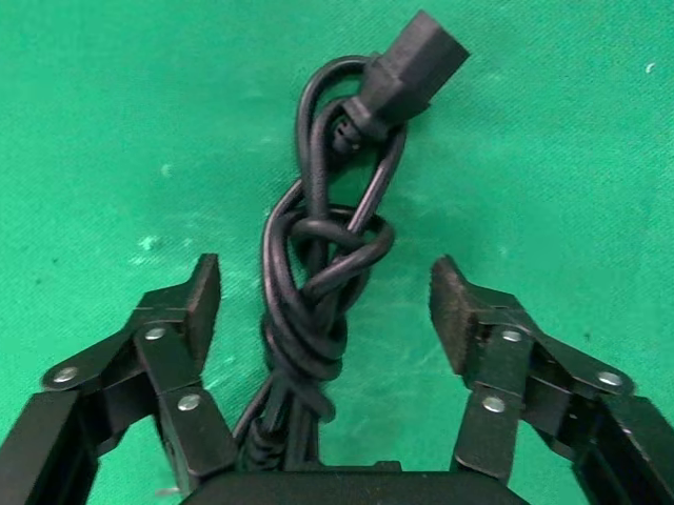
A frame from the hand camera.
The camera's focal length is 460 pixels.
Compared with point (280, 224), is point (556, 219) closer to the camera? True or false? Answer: false
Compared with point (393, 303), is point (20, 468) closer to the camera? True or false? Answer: true
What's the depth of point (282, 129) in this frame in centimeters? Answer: ~17.6 centimetres
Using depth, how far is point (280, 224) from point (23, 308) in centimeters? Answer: ~11.9 centimetres
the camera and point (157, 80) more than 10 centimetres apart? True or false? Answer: true
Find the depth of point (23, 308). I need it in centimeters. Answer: ~18.2 centimetres
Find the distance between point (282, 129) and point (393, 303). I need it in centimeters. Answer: ~8.2 centimetres
